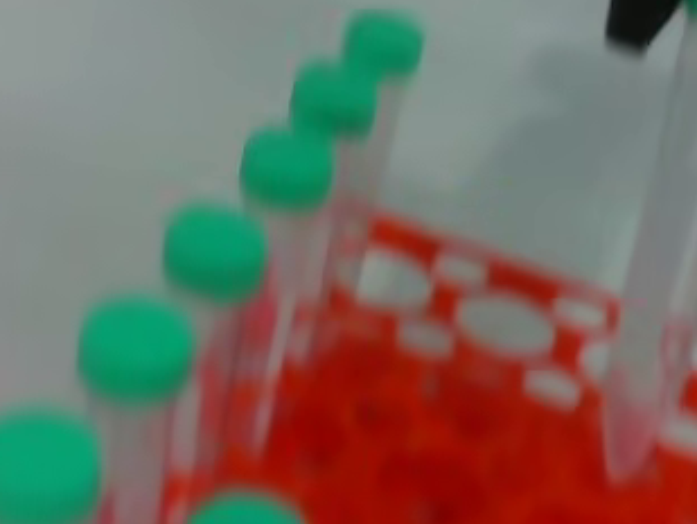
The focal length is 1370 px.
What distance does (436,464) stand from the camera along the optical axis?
1.087 ft

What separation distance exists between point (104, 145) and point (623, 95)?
0.797 feet

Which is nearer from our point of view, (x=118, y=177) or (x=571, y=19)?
(x=118, y=177)

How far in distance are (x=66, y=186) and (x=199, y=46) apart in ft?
0.41

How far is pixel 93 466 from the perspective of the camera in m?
0.22

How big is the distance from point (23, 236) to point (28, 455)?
0.811 feet

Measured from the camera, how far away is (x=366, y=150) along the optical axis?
0.36 m

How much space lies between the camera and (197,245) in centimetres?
27.4

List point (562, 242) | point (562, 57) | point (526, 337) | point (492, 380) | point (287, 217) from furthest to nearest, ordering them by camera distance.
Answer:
point (562, 57) > point (562, 242) > point (526, 337) > point (492, 380) > point (287, 217)

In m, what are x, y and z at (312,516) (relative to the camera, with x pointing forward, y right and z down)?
(0.312, -0.008, 0.058)

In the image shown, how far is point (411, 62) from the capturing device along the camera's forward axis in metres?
0.36

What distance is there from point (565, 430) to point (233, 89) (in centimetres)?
25.9

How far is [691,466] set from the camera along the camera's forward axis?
13.54 inches

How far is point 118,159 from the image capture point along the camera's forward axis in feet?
1.65

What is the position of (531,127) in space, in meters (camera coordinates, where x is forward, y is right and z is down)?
(0.584, 0.077, -0.056)

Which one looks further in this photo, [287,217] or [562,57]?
[562,57]

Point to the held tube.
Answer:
[680,245]

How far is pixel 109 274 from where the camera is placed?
1.470ft
